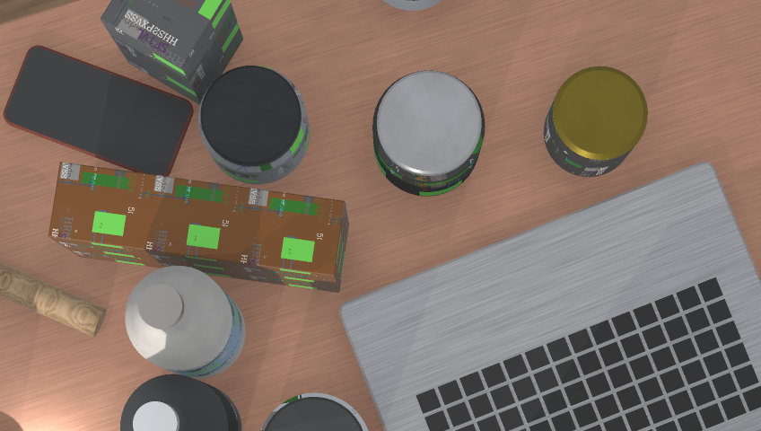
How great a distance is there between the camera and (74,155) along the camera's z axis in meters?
1.766

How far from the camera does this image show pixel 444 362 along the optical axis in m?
1.733

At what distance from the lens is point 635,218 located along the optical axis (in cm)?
174.6

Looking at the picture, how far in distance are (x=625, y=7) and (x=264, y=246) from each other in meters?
0.397

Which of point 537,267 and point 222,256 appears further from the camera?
point 537,267

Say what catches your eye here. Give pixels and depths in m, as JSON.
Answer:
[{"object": "box", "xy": [200, 226], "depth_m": 1.595}, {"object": "bottle", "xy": [185, 322], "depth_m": 1.496}]

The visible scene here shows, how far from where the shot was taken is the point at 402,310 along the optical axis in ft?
5.703

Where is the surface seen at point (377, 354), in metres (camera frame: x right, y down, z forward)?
(-0.003, 0.113, 1.734)

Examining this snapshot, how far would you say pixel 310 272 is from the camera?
1.591 m

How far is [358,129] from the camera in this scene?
1768mm

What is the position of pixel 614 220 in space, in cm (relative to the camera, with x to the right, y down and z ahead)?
(19.1, 0.4, 174.6)

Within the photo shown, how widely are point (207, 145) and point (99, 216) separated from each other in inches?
5.01

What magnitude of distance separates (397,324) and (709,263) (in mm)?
259

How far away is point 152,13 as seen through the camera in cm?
159.5

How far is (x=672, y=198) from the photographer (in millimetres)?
1748

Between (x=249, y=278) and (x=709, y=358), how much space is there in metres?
0.379

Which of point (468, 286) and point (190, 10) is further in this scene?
point (468, 286)
